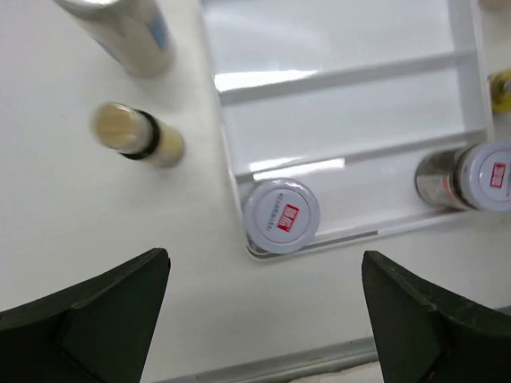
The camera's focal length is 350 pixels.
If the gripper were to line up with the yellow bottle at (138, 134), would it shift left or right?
left
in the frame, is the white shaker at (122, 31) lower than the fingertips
no
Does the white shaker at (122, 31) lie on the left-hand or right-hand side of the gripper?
left
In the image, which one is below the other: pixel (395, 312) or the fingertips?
pixel (395, 312)
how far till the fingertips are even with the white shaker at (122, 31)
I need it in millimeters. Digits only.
169
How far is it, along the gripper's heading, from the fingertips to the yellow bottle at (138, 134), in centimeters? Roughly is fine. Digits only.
9
